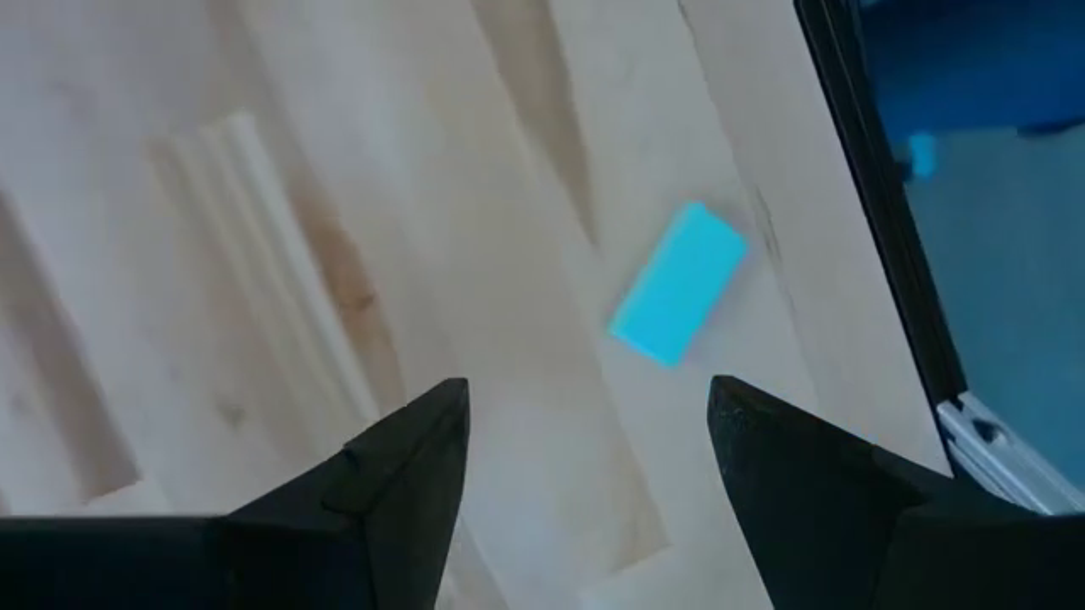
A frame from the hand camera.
What does the teal bar block measure across?
A. 3.3 cm
B. 1.6 cm
-> A.
How long is the teal bar block?
A. 6.4 cm
B. 11.0 cm
C. 18.9 cm
-> A.
